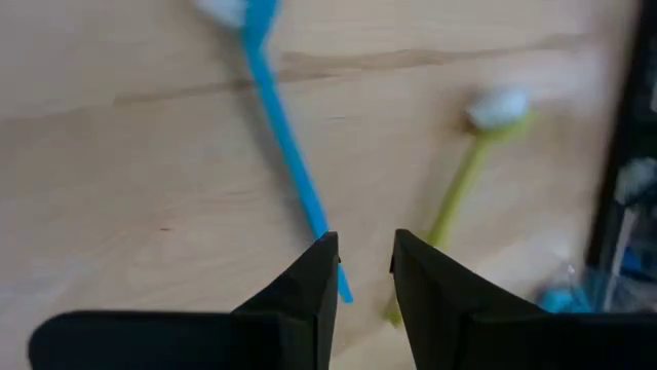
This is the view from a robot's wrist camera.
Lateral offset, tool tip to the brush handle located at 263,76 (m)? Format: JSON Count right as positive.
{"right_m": -0.045}
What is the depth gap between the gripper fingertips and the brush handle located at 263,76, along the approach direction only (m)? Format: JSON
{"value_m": 0.081}
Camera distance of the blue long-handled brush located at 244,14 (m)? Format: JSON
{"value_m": 0.156}
